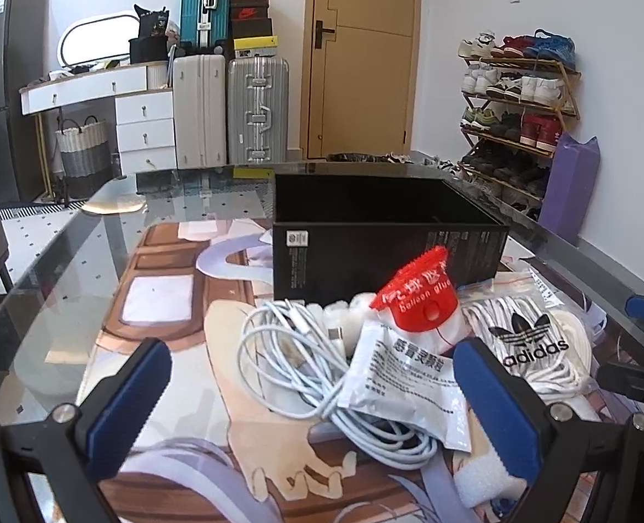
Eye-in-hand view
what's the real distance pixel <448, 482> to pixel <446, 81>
Around 253.0 centimetres.
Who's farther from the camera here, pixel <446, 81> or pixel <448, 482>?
Pixel <446, 81>.
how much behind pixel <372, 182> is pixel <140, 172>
Around 26.2 centimetres.
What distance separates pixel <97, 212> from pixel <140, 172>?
Around 21.0 centimetres.
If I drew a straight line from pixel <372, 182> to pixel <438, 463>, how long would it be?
Around 25.1 centimetres.
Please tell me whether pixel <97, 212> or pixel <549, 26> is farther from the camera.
Pixel <549, 26>.
